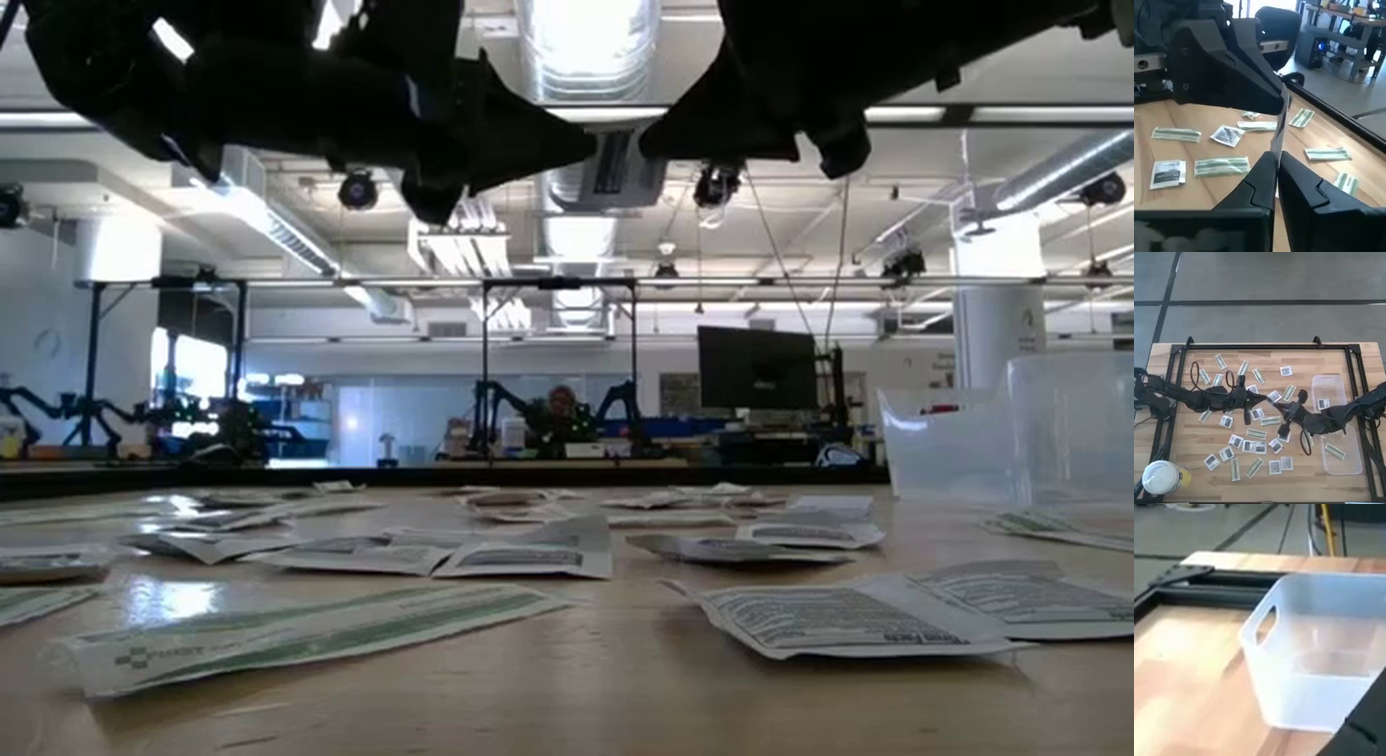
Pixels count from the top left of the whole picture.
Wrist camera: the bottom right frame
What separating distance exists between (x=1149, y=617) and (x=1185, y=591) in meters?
0.05

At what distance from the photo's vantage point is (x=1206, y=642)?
565 mm

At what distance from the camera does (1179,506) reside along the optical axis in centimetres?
415.2

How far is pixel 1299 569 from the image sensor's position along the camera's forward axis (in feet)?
2.34

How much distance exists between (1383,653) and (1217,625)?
19.7 centimetres

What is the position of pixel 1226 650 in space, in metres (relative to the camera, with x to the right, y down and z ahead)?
(-0.031, 0.020, 0.546)

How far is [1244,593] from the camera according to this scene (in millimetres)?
630

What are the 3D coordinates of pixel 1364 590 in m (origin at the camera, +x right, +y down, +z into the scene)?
(0.104, -0.039, 0.502)

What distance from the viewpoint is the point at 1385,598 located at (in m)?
0.50

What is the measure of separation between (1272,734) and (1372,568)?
0.34 meters

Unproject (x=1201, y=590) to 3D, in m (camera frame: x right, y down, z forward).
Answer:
(-0.067, -0.048, 0.646)

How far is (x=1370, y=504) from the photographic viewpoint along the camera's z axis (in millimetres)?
1146

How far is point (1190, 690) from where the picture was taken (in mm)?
491

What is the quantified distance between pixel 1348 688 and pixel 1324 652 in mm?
134

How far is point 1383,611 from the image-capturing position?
51.2 cm

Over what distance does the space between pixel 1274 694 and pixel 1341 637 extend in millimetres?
139

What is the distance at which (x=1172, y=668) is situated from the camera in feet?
1.73
